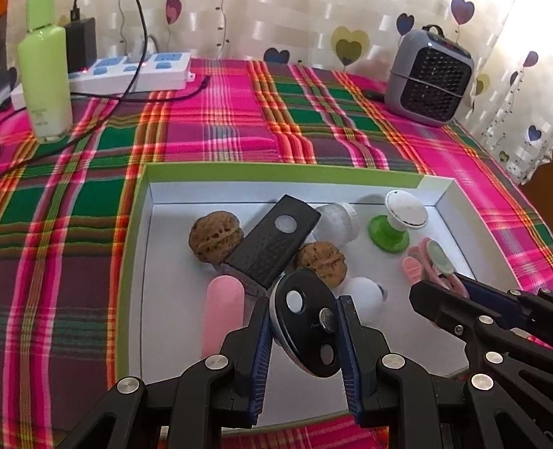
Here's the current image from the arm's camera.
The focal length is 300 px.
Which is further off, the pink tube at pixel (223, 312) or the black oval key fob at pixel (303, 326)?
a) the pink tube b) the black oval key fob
a
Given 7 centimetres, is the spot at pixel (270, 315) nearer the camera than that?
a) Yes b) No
b
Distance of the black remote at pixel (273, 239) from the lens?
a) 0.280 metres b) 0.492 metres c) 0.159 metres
c
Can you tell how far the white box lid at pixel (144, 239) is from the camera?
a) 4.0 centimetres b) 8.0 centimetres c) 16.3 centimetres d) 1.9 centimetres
c
